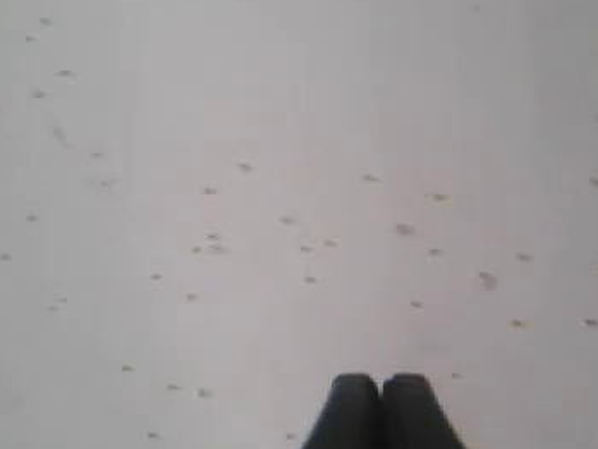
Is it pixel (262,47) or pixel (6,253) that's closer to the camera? pixel (262,47)
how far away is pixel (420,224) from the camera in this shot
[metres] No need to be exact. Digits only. 0.20
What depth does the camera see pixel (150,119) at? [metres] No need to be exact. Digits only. 0.21
